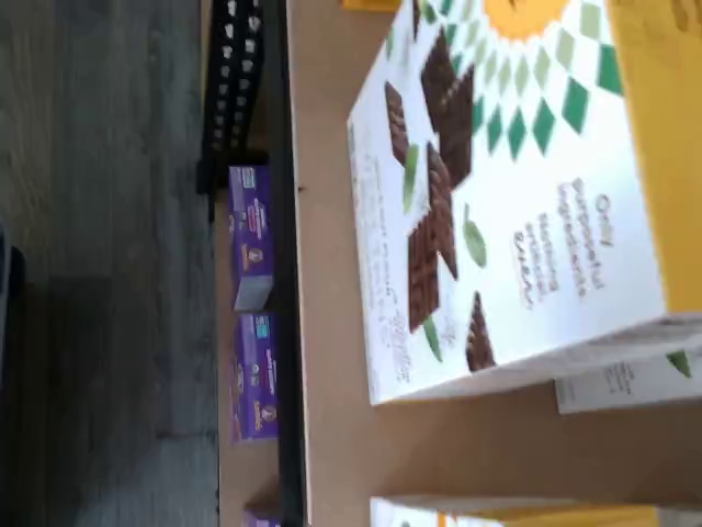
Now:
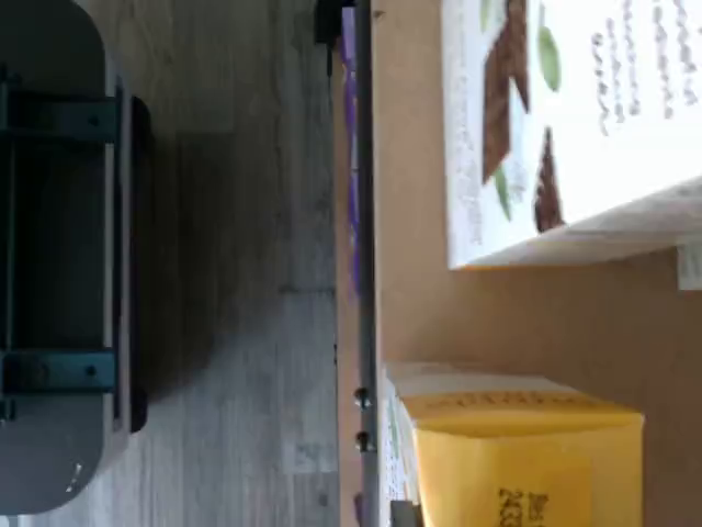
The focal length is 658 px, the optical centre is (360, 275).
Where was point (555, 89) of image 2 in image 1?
[482, 265]
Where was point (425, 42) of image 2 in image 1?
[341, 211]
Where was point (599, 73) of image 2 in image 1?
[522, 259]
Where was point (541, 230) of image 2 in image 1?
[473, 369]
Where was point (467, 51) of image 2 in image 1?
[388, 225]
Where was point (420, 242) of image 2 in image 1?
[345, 381]
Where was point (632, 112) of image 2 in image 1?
[552, 289]
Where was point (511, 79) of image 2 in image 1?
[438, 254]
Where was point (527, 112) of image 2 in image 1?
[455, 279]
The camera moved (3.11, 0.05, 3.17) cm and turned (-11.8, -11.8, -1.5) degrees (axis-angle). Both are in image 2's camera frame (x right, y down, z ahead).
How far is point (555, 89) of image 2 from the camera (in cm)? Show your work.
Match in image 1: (482, 265)
Lens distortion: small
With the camera's turn undone = (482, 265) rotated by (11.8, 11.8, 1.5) degrees = (638, 127)
Disparity in x = 638 - 555 = 83 px
Pixels from centre = 638 - 360 = 278 px
Depth = (focal length × move right - pixels from centre × move ahead) / disparity = (658 × 3.11 - 278 × 3.17) / 83 = (2046.38 - 881.26) / 83 = 1165.12 / 83 = 14.0 cm
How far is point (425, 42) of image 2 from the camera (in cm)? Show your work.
Match in image 1: (341, 211)
Lens distortion: small
With the camera's turn undone = (341, 211) rotated by (11.8, 11.8, 1.5) degrees = (484, 68)
Disparity in x = 484 - 425 = 59 px
Pixels from centre = 484 - 360 = 124 px
Depth = (focal length × move right - pixels from centre × move ahead) / disparity = (658 × 3.11 - 124 × 3.17) / 59 = (2046.38 - 393.08) / 59 = 1653.3 / 59 = 28.0 cm
